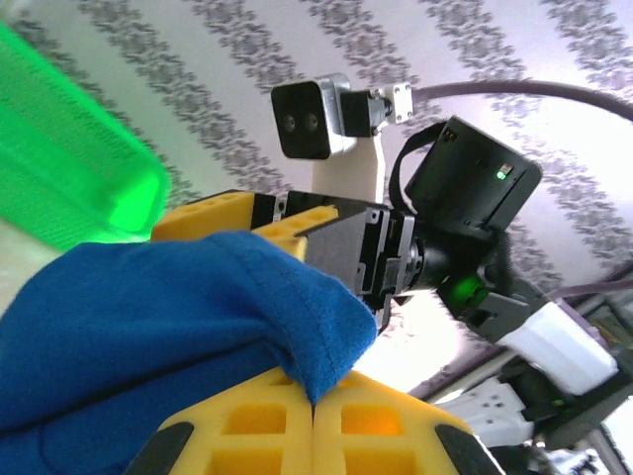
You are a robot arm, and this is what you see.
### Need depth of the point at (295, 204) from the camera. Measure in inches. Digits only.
8.8

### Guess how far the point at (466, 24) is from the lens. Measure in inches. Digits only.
23.0

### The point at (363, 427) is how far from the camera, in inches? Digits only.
2.9

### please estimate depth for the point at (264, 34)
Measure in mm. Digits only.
601

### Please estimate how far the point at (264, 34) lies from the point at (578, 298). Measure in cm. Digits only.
72.0

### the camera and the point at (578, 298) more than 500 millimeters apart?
yes

